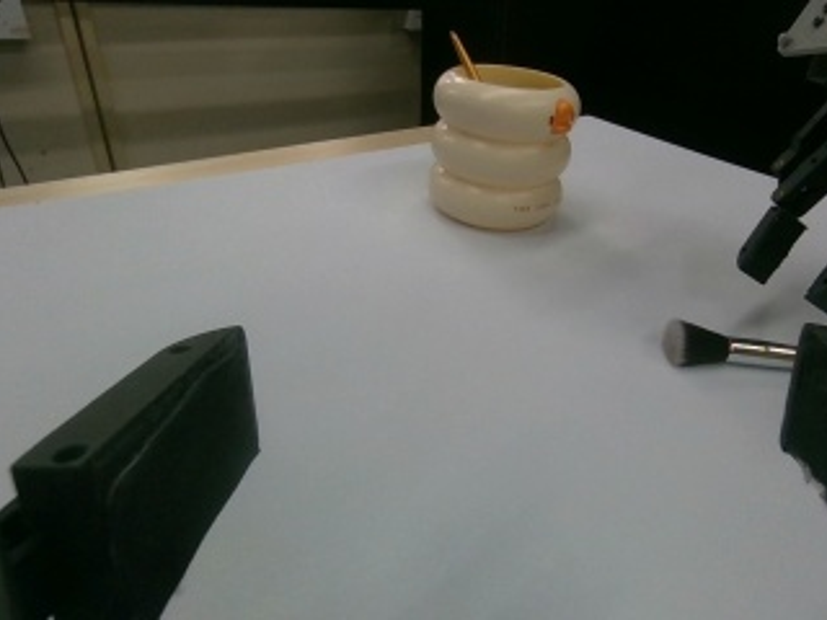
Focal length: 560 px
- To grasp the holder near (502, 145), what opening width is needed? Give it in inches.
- 3.7 inches
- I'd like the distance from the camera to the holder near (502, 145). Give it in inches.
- 14.5 inches
